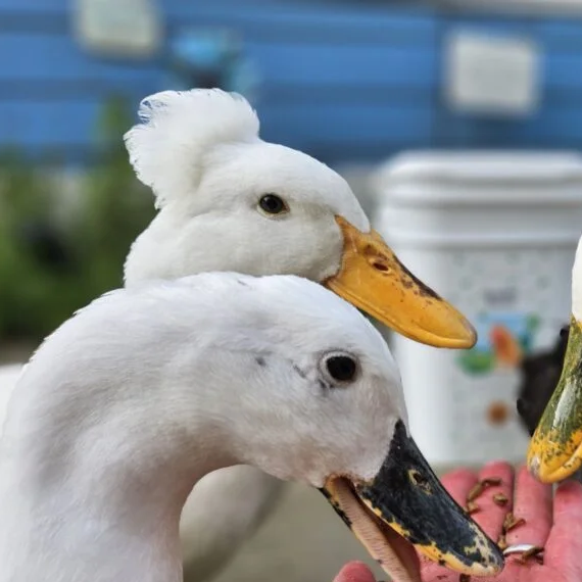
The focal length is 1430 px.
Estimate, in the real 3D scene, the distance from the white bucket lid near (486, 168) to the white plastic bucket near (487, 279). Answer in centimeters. About 13.7 centimeters, straight-line.
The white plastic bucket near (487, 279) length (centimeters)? I'd say 39.6 centimeters.
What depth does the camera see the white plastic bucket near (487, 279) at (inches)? The white plastic bucket near (487, 279) sits about 70.6 inches away.
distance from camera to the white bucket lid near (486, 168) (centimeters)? About 176.5 centimeters.
